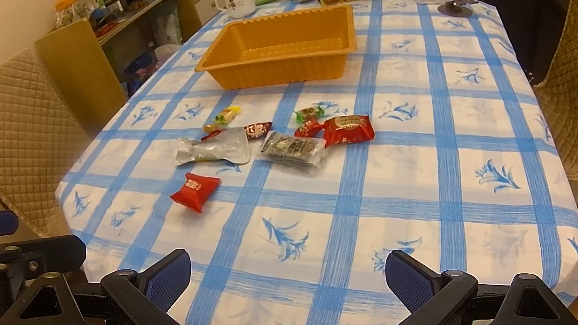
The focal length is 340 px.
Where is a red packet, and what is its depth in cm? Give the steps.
Position in the image: (194, 192)
Edge pixels: (185, 182), (209, 198)
Span in pixels = sqrt((209 - 185)^2 + (198 - 182)^2) = 29 px
Physical span ≈ 3.6 cm
Depth = focal length * physical span / span in pixels = 340 * 3.6 / 29 = 42.2 cm
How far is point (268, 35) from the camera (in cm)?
67.6
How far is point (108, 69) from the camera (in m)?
1.028
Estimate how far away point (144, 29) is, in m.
1.539
